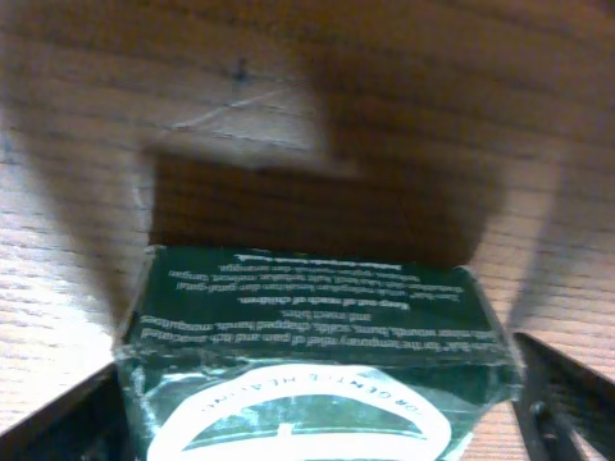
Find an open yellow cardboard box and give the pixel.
Open yellow cardboard box not visible
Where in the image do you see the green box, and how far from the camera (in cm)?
(314,346), 6.2 centimeters
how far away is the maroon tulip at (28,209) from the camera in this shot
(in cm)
Not in frame
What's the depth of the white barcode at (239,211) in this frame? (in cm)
Not found
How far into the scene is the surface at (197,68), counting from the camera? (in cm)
6.0
